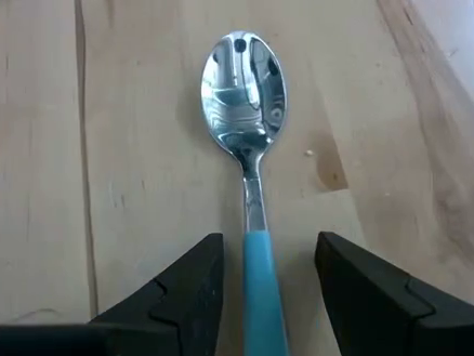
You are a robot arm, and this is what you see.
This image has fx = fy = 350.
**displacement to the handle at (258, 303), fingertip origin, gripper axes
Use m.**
0.007 meters left; 0.006 meters down; 0.017 meters back.

